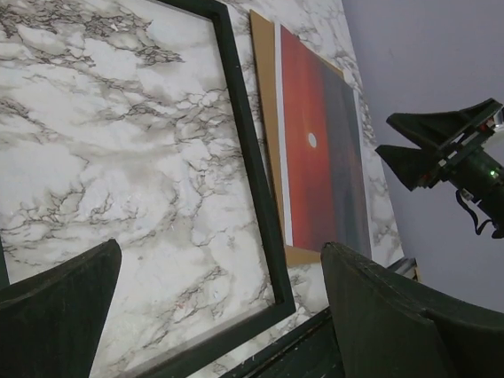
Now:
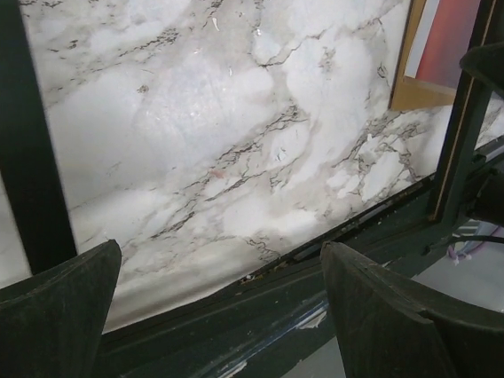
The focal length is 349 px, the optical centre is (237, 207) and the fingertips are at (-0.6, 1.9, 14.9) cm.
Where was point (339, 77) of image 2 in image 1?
[240, 250]
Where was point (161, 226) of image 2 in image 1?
[149, 339]
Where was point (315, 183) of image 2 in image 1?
[240, 315]
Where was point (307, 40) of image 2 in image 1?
[218, 233]
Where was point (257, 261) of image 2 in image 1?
[212, 373]
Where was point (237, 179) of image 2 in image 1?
[191, 310]
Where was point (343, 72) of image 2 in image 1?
[241, 248]
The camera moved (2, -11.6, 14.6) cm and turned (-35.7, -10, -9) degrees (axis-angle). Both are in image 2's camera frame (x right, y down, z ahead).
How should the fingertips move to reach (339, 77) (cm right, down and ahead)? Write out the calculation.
Match in image 1: (240, 250)
Lens distortion: small
Without the rotation = (240, 250) rotated by (35.7, 10, 9) degrees = (320, 21)
Parallax in y = 21 − 77 = -56 px
Pixels from centre = 21 − 207 = -186 px
Depth = (focal length × move down − pixels from centre × move ahead) ÷ parallax = (349 × (-11.6) − (-186) × 14.6) ÷ (-56) = (-4048.4 − (-2715.6)) ÷ (-56) = -1332.8 ÷ (-56) = 23.8 cm
Right of the camera = (x − centre x) × depth ÷ focal length = (339 − 237) × 23.8 ÷ 349 = 7.0 cm
Down from the camera = (y − centre y) × depth ÷ focal length = (77 − 207) × 23.8 ÷ 349 = -8.9 cm
From the fingertips = (right, down, depth) − fingertips = (7.0, -8.9, 23.8) − (-0.6, 1.9, 14.9) = (7.6, -10.8, 8.9) cm
Between the fingers? no
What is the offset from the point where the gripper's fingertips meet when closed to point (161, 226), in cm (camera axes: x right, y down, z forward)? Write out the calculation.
Match in image 1: (149, 339)
Lens distortion: small
Without the rotation = (149, 339) rotated by (35.7, 10, 9) degrees = (213, 103)
Parallax in y = 103 − 226 = -123 px
Pixels from centre = 103 − 207 = -104 px
Depth = (focal length × move down − pixels from centre × move ahead) ÷ parallax = (349 × (-11.6) − (-104) × 14.6) ÷ (-123) = (-4048.4 − (-1518.4)) ÷ (-123) = -2530 ÷ (-123) = 20.6 cm
Right of the camera = (x − centre x) × depth ÷ focal length = (161 − 237) × 20.6 ÷ 349 = -4.5 cm
Down from the camera = (y − centre y) × depth ÷ focal length = (226 − 207) × 20.6 ÷ 349 = 1.1 cm
From the fingertips = (right, down, depth) − fingertips = (-4.5, 1.1, 20.6) − (-0.6, 1.9, 14.9) = (-3.9, -0.8, 5.7) cm
Between the fingers? no
